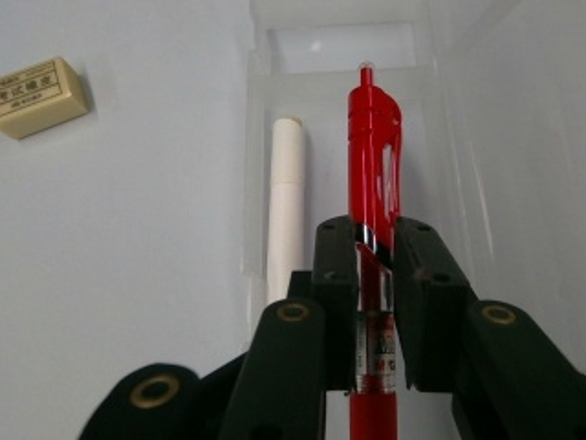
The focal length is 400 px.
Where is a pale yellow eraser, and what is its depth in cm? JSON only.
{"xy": [35, 98], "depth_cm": 15.8}
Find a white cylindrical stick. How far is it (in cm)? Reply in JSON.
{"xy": [288, 151], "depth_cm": 14.5}
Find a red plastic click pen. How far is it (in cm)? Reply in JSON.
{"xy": [374, 112], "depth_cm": 9.6}
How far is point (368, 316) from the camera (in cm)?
8.8
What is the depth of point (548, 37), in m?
0.171
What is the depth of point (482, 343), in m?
0.062
